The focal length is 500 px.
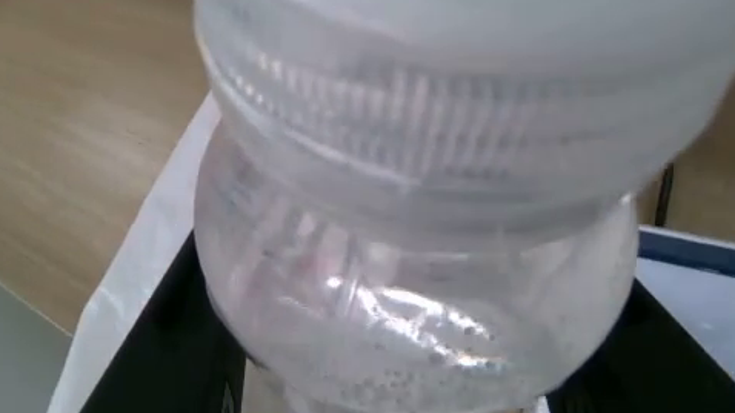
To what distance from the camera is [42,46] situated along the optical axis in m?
0.48

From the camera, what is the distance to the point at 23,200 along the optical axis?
396mm

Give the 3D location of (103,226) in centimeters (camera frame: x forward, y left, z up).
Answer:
(37.4, 20.3, -1.5)

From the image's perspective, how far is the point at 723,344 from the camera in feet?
0.74

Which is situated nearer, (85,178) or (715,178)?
(715,178)

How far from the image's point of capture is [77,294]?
35.1cm

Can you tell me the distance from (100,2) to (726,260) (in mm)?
556

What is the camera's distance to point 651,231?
0.812 feet

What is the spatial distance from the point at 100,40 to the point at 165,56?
81 millimetres

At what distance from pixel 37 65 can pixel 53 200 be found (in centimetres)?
16.7

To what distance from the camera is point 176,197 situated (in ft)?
0.68

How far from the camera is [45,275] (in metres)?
0.36

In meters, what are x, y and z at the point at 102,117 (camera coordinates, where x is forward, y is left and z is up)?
(0.422, 0.231, 0.078)

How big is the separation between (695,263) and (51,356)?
131.0 centimetres

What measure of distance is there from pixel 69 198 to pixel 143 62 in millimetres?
142

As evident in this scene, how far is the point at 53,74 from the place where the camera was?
0.46m

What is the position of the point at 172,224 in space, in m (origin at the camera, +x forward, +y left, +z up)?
(0.204, 0.081, -0.008)

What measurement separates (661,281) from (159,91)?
1.282ft

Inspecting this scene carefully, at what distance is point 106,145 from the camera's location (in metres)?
0.41
